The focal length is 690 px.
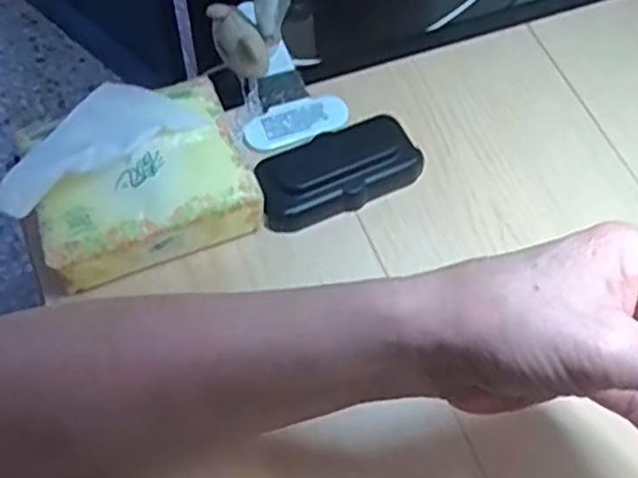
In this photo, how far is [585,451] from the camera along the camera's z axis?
1.298 ft

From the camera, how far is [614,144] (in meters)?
0.49

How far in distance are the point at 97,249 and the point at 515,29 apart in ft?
1.17

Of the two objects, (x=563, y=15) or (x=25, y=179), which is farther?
(x=563, y=15)

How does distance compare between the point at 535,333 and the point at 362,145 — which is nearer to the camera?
the point at 535,333

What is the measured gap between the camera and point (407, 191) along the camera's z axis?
46.5 cm

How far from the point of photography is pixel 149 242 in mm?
391

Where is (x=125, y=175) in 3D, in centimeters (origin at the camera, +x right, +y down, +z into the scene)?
(-10.6, -3.5, 38.7)

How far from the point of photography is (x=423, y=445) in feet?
1.25

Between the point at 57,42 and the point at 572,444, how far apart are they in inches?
57.27

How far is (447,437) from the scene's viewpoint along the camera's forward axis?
1.259 ft

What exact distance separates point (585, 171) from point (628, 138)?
46 mm

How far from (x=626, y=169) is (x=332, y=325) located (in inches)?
12.37

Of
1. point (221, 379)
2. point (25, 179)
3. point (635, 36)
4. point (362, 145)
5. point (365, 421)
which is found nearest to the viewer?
point (221, 379)

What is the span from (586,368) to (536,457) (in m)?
0.18

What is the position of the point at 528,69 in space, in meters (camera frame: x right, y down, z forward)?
(0.158, -0.129, 0.520)

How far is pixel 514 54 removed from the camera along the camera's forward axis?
0.53m

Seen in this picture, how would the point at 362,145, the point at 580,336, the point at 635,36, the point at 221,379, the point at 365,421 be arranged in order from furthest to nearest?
the point at 635,36 > the point at 362,145 > the point at 365,421 > the point at 221,379 > the point at 580,336

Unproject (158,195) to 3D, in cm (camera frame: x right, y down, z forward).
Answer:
(-8.9, -2.4, 38.9)

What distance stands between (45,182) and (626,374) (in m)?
0.28

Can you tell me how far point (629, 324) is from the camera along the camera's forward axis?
23.3 cm

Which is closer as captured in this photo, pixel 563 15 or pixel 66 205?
pixel 66 205

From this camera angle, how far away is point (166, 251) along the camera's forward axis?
41.1 cm
